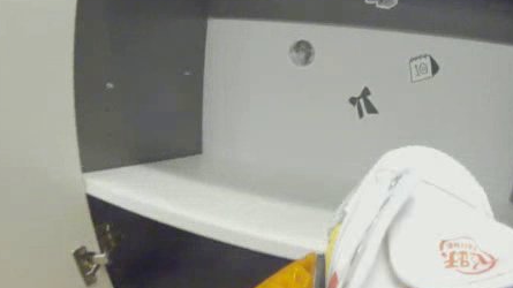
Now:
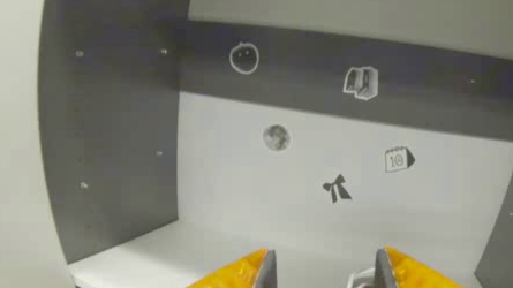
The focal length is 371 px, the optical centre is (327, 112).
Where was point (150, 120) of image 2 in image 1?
[179, 46]
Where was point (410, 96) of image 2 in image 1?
[430, 4]
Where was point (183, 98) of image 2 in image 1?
[211, 24]
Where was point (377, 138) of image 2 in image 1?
[401, 47]
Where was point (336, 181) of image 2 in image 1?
[361, 94]
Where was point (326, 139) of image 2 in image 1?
[351, 51]
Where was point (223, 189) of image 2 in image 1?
[249, 113]
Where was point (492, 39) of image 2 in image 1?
out of view
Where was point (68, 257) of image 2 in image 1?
[84, 168]
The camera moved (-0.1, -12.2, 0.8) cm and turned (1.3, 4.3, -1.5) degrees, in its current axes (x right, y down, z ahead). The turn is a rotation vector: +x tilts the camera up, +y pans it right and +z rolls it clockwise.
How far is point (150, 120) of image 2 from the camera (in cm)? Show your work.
In image 1: (179, 46)
Lens distortion: too large to triangulate
Depth by eye ≈ 45.3 cm
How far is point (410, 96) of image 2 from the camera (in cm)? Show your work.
In image 1: (430, 4)
Lens distortion: too large to triangulate
Depth by eye ≈ 46.3 cm
